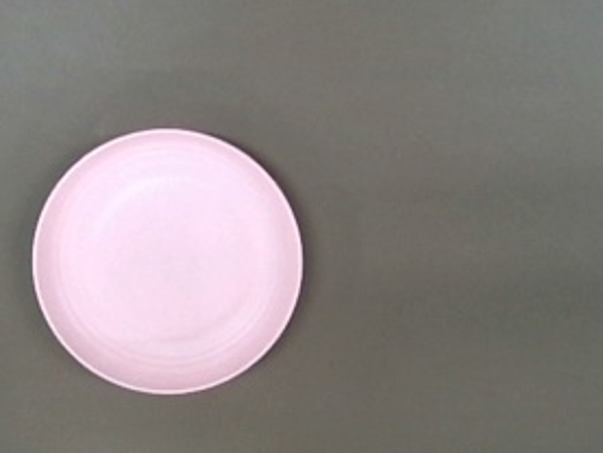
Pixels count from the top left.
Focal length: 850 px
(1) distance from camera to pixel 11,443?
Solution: 26.0 inches
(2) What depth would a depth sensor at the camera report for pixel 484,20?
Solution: 24.9 inches
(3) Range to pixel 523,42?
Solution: 25.1 inches
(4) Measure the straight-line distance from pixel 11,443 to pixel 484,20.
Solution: 19.3 inches
